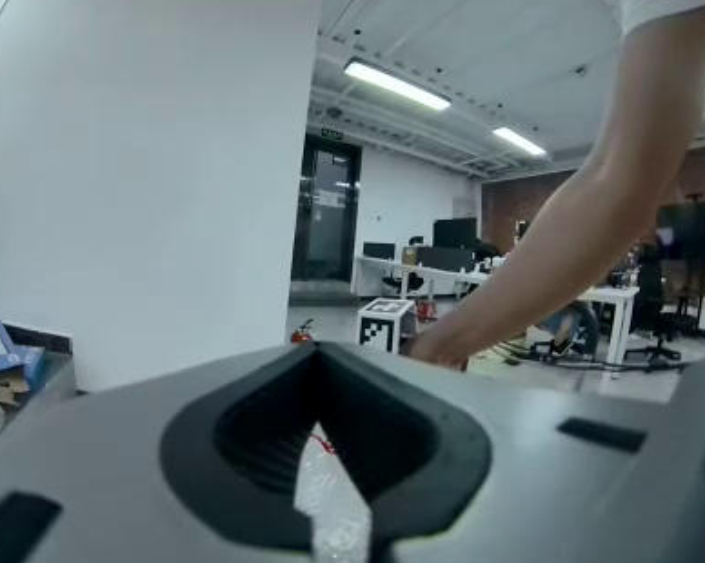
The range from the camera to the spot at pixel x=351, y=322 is 3.4 m.
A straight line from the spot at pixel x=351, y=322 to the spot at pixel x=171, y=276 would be 2.5 m long.
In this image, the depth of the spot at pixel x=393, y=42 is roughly 1.9 m.
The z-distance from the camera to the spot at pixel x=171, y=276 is 1.1 m.
